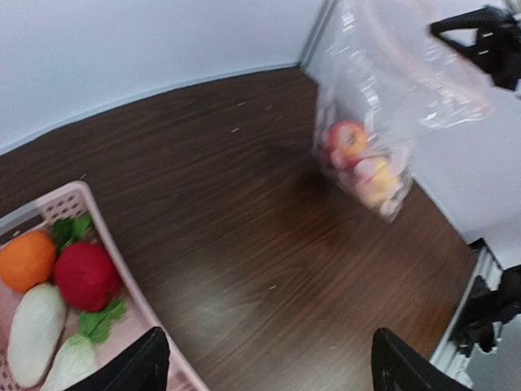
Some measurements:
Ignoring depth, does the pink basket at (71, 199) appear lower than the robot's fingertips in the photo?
no

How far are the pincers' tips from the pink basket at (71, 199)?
approximately 0.30 m

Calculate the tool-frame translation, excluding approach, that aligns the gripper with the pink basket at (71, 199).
left: 0.24 m and down: 0.02 m

